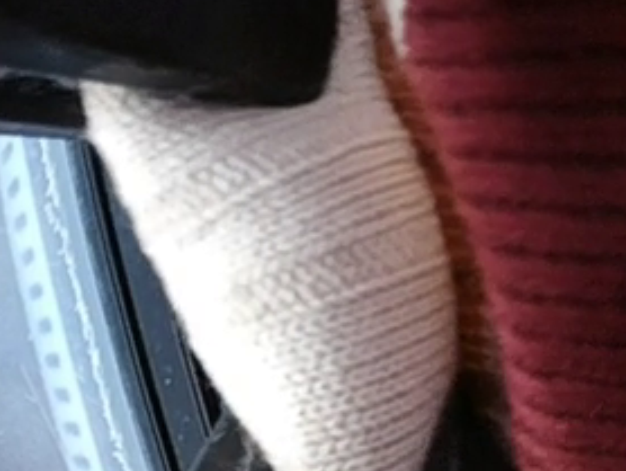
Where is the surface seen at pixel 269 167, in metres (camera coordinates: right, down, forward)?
(-0.004, -0.006, 0.069)

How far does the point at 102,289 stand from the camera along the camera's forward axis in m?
0.19

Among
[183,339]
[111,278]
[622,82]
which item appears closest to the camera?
[622,82]

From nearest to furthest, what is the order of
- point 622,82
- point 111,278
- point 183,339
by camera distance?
point 622,82 < point 183,339 < point 111,278

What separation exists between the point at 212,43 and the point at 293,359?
0.03 meters

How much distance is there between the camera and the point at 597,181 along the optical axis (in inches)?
2.31

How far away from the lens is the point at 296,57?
72 millimetres

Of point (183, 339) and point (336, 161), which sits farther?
point (183, 339)

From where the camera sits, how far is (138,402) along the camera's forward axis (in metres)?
0.18

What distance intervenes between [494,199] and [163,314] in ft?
0.36

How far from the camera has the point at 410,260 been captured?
0.07 m

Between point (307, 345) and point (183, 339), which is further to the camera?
point (183, 339)

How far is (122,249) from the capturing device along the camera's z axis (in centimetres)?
17.2

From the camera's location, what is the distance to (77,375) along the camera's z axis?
0.21 m

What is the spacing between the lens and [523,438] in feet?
0.23

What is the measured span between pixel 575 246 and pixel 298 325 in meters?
0.03

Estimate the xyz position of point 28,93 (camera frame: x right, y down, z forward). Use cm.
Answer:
(-2.9, -1.4, 7.3)

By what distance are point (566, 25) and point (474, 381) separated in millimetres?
37

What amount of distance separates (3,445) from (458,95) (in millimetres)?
327

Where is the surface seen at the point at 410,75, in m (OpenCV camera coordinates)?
(0.009, -0.015, 0.071)

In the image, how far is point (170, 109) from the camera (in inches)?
2.78
